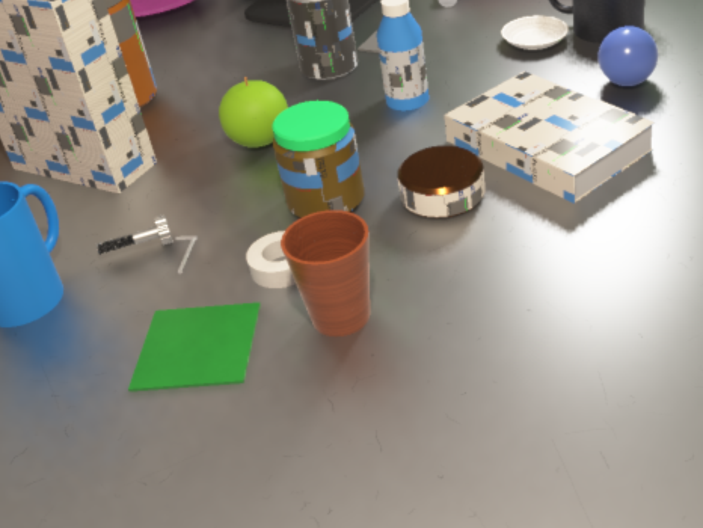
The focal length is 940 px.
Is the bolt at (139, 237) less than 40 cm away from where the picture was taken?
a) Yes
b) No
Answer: b
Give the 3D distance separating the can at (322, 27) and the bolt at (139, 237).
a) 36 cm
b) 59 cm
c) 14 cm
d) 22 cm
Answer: a
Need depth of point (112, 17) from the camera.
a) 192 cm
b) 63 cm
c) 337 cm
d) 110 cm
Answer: d
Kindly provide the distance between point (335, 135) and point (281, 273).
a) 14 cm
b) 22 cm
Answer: a
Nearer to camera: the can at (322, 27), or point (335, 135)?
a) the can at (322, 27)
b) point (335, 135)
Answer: b
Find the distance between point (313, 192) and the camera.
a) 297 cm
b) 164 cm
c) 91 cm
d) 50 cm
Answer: c
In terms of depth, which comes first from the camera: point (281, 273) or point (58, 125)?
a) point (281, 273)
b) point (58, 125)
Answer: a
